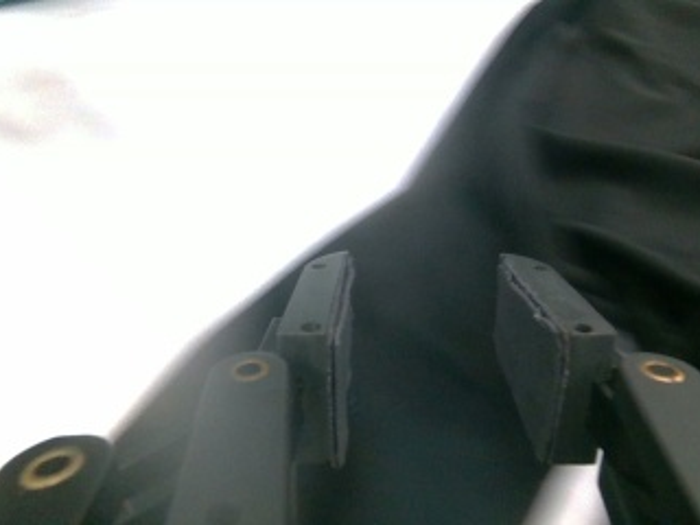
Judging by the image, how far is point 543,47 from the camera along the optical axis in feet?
0.788

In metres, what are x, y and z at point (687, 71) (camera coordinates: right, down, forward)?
(0.176, -0.100, 0.235)

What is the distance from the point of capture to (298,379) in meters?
0.074

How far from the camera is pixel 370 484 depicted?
126 mm

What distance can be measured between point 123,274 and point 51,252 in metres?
0.026

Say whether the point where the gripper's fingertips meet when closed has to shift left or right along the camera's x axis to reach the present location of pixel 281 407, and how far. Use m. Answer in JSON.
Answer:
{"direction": "left", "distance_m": 0.025}

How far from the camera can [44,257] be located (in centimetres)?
16.2

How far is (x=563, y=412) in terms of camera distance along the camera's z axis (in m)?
0.070

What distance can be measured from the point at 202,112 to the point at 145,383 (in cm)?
11.6

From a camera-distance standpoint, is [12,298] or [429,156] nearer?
[12,298]

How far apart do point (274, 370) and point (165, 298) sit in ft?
0.322

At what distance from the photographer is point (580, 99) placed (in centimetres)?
21.8

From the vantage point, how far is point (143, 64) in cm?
21.8

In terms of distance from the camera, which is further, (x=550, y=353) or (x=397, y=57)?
(x=397, y=57)

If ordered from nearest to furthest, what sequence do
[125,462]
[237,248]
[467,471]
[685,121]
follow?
[125,462] → [467,471] → [237,248] → [685,121]

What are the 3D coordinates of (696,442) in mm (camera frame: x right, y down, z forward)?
(40, 21, 52)

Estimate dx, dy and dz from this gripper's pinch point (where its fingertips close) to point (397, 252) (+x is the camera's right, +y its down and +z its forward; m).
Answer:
(0.000, -0.010, 0.052)

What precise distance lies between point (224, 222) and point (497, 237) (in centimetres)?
9.7

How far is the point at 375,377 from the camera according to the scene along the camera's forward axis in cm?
14.2

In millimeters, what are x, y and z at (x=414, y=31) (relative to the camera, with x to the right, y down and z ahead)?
(34, -120, 245)

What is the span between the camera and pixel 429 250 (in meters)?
0.162

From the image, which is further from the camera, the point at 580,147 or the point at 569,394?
the point at 580,147

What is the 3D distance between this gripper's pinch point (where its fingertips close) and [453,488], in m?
0.058

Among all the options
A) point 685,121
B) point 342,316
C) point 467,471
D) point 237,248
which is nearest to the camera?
point 342,316

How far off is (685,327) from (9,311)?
215 millimetres

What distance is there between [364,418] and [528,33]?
22.0 cm

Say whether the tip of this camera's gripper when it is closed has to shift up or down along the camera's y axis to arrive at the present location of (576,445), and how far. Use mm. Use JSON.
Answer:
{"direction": "down", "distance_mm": 22}
